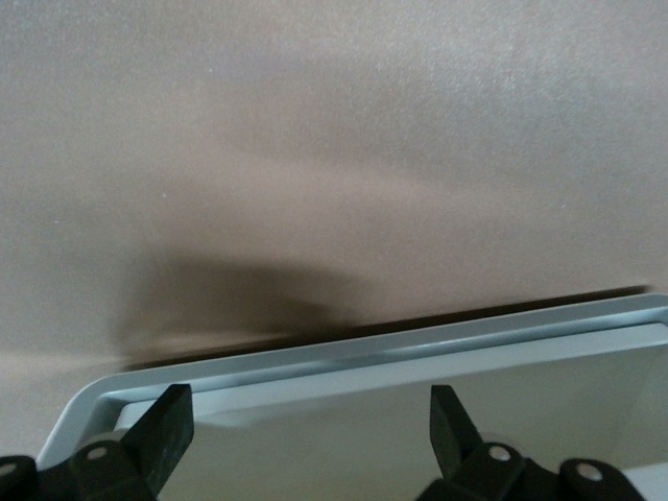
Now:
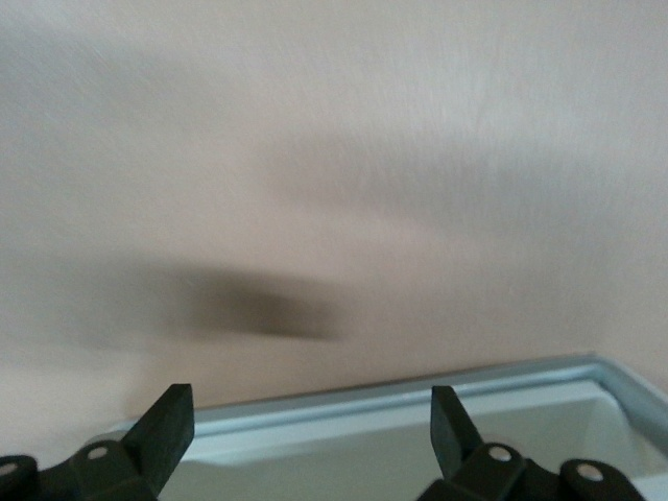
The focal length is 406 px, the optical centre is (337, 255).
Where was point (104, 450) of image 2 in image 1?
on the gripper
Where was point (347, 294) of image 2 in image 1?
[357, 215]
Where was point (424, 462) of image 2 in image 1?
hidden
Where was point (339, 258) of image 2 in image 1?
[348, 165]
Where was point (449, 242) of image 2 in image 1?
[492, 145]
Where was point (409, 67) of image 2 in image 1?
out of view
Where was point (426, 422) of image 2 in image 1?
[454, 372]
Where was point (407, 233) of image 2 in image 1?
[437, 131]
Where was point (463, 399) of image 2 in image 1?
[499, 345]
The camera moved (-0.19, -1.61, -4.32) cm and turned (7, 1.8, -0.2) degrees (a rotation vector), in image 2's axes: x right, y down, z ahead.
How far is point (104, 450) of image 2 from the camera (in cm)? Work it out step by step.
Match in image 1: it moves with the camera, so can't triangulate
Estimated depth ≈ 10.5 cm
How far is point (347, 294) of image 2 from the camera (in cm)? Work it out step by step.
Match in image 1: (357, 215)
Lens distortion: small
Corrected for the turn = (357, 215) rotated by (-7, -1.8, 0.2) degrees = (344, 265)
Parallax in y = 265 - 294 = -29 px
Pixels from centre = 265 - 255 = 10 px
Depth = (focal length * move down - pixels from centre * move ahead) / parallax = (406 * (-1.61) - 10 * (-4.32)) / (-29) = (-653.66 - (-43.2)) / (-29) = -610.46 / (-29) = 21.1 cm
